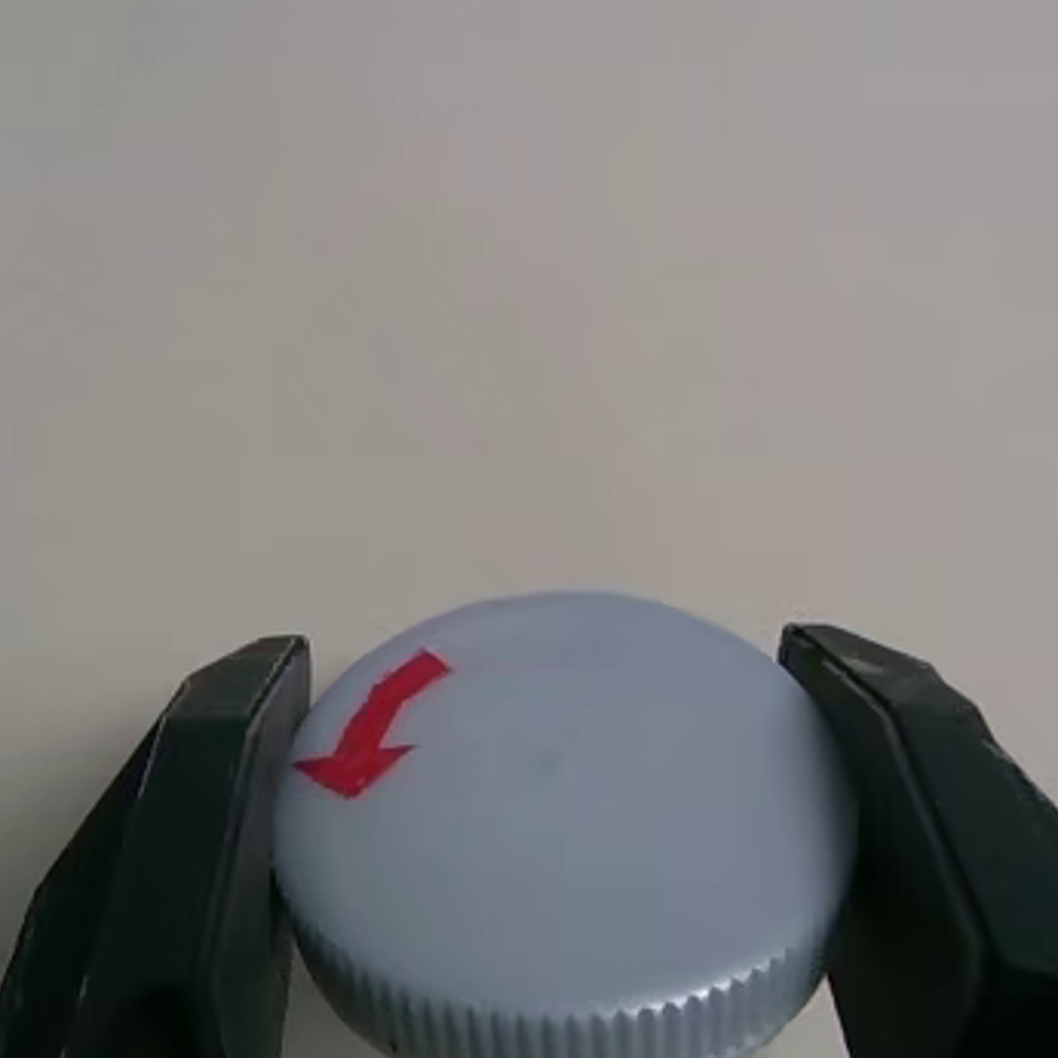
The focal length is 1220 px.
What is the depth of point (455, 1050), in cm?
8.6
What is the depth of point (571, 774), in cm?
9.9
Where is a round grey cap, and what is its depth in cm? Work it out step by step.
Pixel: (559, 832)
Edges: (277, 847), (851, 847)
Span in the image = 851 − 277 = 574 px
Real span ≈ 4.5 cm
Depth = focal length × real span ÷ span in the image = 1220 × 4.5 ÷ 574 = 9.6 cm
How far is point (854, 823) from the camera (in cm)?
9.9
